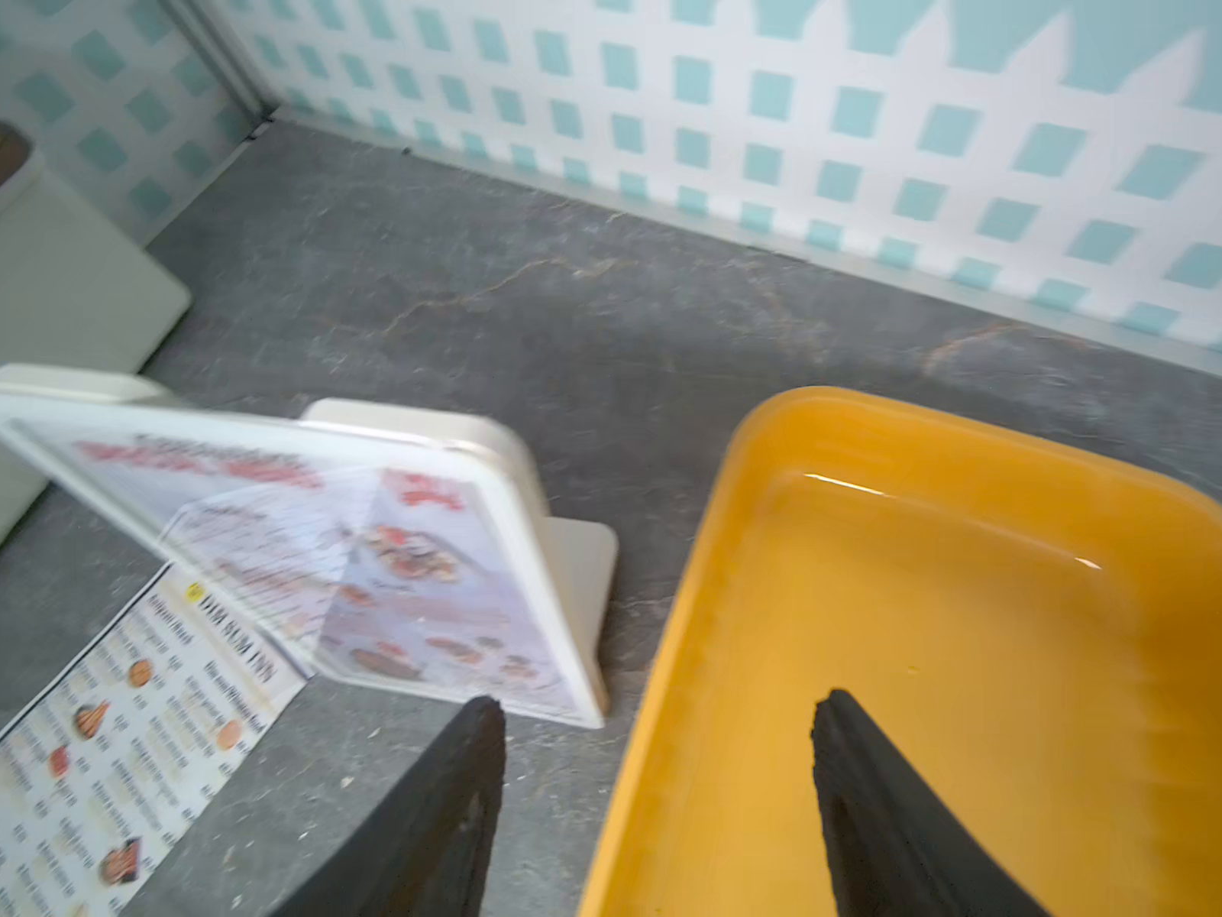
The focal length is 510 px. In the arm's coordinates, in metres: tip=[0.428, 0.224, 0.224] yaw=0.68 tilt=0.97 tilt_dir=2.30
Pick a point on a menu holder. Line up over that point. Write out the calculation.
Menu holder: pixel (381, 555)
Where the gripper would land: (685, 748)
Offset right in the picture ≈ -0.097 m
Offset up in the picture ≈ 0.050 m
Picture right, in the arm's axes = (cos(yaw), sin(yaw)) = (cos(0.68), sin(0.68)) = (0.778, 0.629)
Picture up, in the arm's axes = (-sin(yaw), cos(yaw)) = (-0.629, 0.778)
Move = offset right × picture right + offset up × picture up = -0.097 × (0.778, 0.629) + 0.050 × (-0.629, 0.778) = (-0.107, -0.022) m
New position = tip + move = (0.428, 0.224) + (-0.107, -0.022) = (0.321, 0.202) m
Distance to move = √((-0.107)² + (-0.022)²) = 0.109 m
Lined up before the move (within 0.02 m)? 0.109 ≥ 0.02, so no
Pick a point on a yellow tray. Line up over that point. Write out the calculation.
Yellow tray: pixel (698, 571)
Where the gripper would land: (685, 748)
Offset right in the picture ≈ 0.008 m
Offset up in the picture ≈ 0.069 m
Picture right, in the arm's axes = (cos(yaw), sin(yaw)) = (cos(0.68), sin(0.68)) = (0.778, 0.629)
Picture up, in the arm's axes = (-sin(yaw), cos(yaw)) = (-0.629, 0.778)
Move = offset right × picture right + offset up × picture up = 0.008 × (0.778, 0.629) + 0.069 × (-0.629, 0.778) = (-0.037, 0.059) m
New position = tip + move = (0.428, 0.224) + (-0.037, 0.059) = (0.391, 0.283) m
Distance to move = √((-0.037)² + 0.059²) = 0.070 m
Lined up before the move (within 0.02 m)? 0.070 ≥ 0.02, so no
